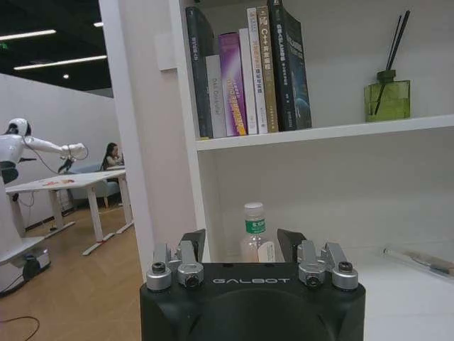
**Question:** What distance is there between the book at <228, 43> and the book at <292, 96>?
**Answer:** 0.161 m

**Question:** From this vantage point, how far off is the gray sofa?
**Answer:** 4.653 m

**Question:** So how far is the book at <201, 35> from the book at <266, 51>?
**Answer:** 0.136 m

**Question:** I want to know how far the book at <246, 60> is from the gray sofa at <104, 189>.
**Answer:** 4.643 m

